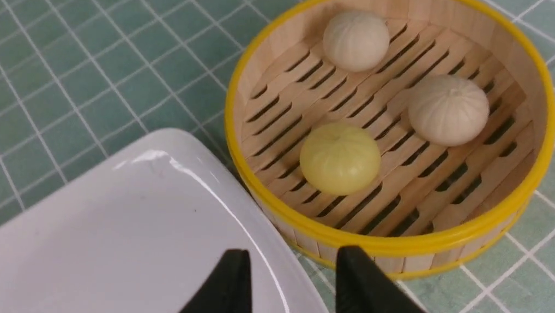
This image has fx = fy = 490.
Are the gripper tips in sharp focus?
No, the dark tips at the bottom edge look blurry.
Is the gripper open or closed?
It is open, with a clear gap between its two dark tips.
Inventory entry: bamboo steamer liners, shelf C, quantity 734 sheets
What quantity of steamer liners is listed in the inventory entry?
734 sheets
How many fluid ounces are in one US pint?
16 US fluid ounces
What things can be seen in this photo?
A round slatted steamer basket with a yellow rim, one yellow and two pale bun-like items, a white plate or tray, a green tiled surface and two dark gripper tips.
What's the distance from my viewpoint to the basket at (387,243)? Report lengths in cm.
28.8 cm.
